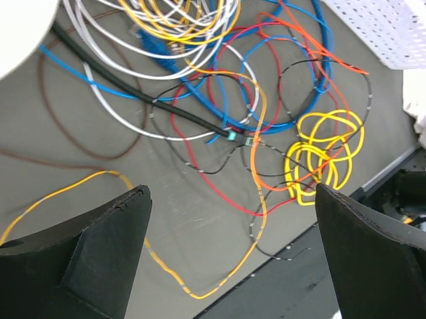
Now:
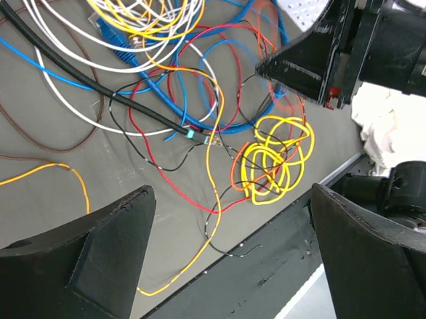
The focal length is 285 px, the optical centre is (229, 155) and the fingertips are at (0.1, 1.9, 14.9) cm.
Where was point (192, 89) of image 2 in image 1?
[232, 91]
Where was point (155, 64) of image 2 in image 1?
[194, 69]
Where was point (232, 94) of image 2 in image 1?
[273, 94]
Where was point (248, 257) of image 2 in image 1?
[296, 260]
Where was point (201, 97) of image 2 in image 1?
[241, 99]
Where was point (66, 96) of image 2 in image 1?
[113, 106]
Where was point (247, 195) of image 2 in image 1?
[292, 196]
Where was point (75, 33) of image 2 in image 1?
[119, 45]
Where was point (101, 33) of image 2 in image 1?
[142, 44]
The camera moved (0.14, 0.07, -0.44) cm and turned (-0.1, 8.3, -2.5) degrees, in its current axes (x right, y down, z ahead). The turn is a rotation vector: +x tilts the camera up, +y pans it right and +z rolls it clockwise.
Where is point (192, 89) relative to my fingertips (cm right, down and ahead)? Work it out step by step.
Same point in image 1: (232, 91)
Lens distortion: small
With the camera's turn undone = (232, 91) rotated by (0.1, -8.3, 2.5) degrees = (193, 89)
Shift in x = 193 - 192 = 1 px, too small to triangulate
Estimated depth: about 28.2 cm
Right of the camera = (x - centre x) * depth / focal length = (192 - 229) * 28.2 / 285 = -3.7 cm
Down from the camera = (y - centre y) * depth / focal length = (89 - 155) * 28.2 / 285 = -6.5 cm
Offset = (right, down, depth) - fingertips = (-3.7, -6.5, 28.2) - (0.1, 1.9, 14.9) = (-3.8, -8.4, 13.3) cm
Between the fingers? no
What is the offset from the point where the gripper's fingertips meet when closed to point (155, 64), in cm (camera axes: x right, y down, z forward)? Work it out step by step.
Same point in image 1: (194, 69)
Lens distortion: small
With the camera's turn undone = (194, 69) rotated by (0.1, -8.3, 2.5) degrees = (155, 64)
Shift in x = 155 - 155 = 0 px, too small to triangulate
Estimated depth: about 24.1 cm
Right of the camera = (x - centre x) * depth / focal length = (155 - 229) * 24.1 / 285 = -6.3 cm
Down from the camera = (y - centre y) * depth / focal length = (64 - 155) * 24.1 / 285 = -7.7 cm
Offset = (right, down, depth) - fingertips = (-6.3, -7.7, 24.1) - (0.1, 1.9, 14.9) = (-6.4, -9.6, 9.2) cm
Between the fingers? no
